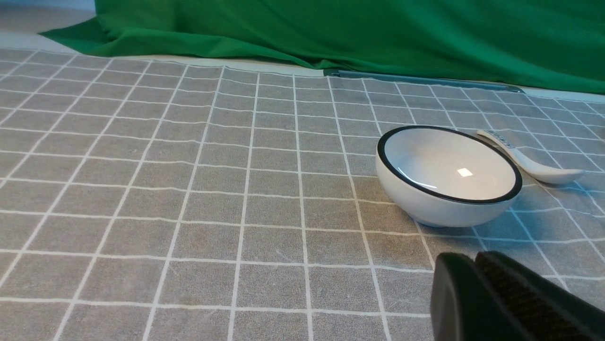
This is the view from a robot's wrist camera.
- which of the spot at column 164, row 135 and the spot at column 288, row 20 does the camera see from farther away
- The spot at column 288, row 20
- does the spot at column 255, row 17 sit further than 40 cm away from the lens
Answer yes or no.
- Yes
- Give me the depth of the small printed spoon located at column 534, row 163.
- 45 cm
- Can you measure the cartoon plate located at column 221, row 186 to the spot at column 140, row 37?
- Can't see any cartoon plate
